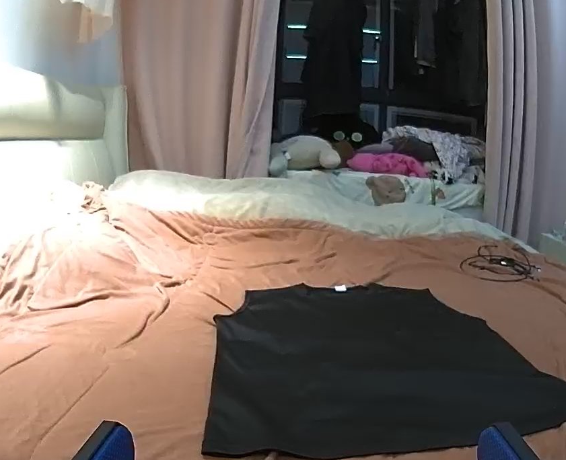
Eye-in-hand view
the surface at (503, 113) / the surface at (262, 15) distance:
1.22 meters
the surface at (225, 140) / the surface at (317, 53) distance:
0.83 meters
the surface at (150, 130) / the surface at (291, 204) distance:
0.90 meters
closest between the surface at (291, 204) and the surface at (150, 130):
The surface at (291, 204)
